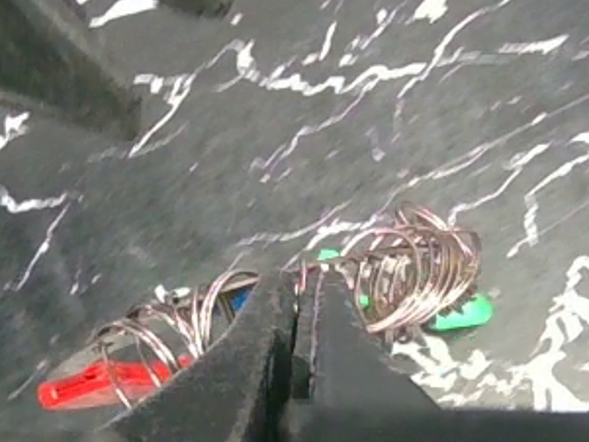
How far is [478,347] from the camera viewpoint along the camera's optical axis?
316 mm

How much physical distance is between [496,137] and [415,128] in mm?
33

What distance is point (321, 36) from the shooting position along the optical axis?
0.362 m

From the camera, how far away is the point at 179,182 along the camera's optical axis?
0.345 metres

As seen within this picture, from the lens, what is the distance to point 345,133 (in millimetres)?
347

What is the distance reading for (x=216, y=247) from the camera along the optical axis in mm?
335

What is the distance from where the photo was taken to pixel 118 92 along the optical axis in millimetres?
147

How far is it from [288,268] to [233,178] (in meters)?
0.044

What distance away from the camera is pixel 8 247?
13.42 inches

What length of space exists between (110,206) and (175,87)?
0.057 m

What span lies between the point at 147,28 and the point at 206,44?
2.7 cm

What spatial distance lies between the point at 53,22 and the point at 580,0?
0.282 meters

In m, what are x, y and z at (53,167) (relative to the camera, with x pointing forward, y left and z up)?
(0.351, 0.097, 0.022)

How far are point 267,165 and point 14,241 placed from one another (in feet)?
0.340

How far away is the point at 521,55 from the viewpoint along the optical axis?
35.3cm

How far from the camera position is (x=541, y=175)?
335 mm

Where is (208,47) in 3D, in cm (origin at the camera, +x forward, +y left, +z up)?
(36.4, 3.6, 7.4)

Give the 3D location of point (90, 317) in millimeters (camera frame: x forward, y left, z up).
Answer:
(329, 77, -36)
